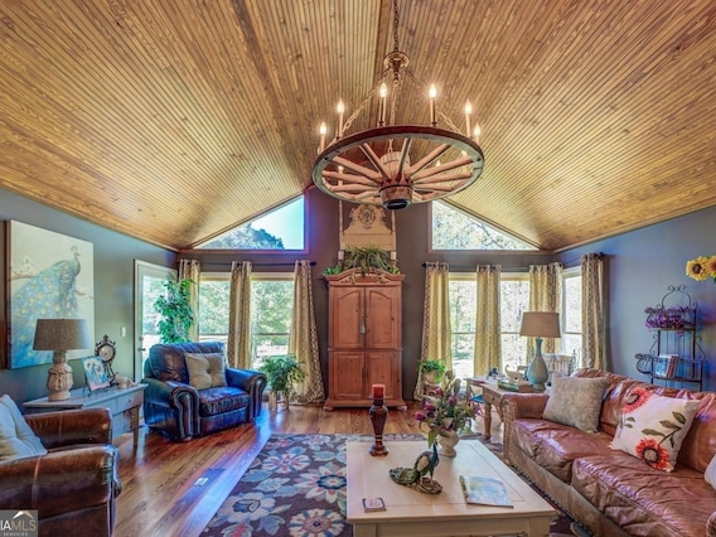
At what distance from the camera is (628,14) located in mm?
2324

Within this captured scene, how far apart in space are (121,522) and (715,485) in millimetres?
3482

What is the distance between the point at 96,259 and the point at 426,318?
4.34m

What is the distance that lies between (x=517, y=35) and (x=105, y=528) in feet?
13.0

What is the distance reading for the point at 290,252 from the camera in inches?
244

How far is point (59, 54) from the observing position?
7.76ft

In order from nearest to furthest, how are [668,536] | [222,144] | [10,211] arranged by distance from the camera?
1. [668,536]
2. [10,211]
3. [222,144]

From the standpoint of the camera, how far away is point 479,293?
6.11m

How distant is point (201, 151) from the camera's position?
13.0ft

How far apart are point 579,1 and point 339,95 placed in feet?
6.93

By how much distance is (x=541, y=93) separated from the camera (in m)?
3.24

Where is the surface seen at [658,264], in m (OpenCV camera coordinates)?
(3.11, -0.05, 4.08)

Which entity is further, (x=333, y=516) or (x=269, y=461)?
(x=269, y=461)

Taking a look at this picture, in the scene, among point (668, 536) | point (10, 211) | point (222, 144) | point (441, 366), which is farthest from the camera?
point (441, 366)

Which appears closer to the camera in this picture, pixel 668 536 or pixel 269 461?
pixel 668 536

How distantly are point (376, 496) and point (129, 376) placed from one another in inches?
156

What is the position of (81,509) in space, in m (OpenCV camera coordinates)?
(-1.44, 1.26, 2.08)

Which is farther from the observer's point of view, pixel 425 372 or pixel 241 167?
pixel 425 372

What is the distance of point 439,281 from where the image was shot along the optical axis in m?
6.08

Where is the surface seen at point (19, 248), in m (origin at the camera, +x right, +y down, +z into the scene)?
(-2.78, -0.16, 3.28)

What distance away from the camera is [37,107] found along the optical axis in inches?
103

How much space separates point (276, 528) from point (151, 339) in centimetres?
373

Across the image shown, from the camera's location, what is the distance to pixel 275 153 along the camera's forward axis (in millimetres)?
4741
